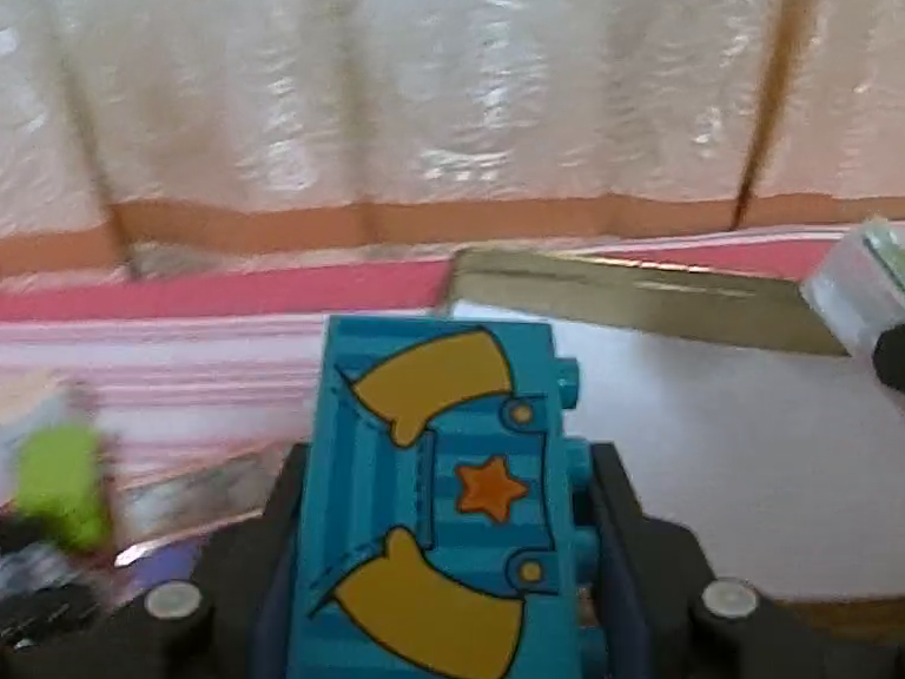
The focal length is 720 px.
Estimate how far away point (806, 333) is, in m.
0.36
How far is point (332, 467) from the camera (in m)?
0.10
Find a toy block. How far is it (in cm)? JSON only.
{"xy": [434, 514], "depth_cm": 9.6}
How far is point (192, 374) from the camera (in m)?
0.35
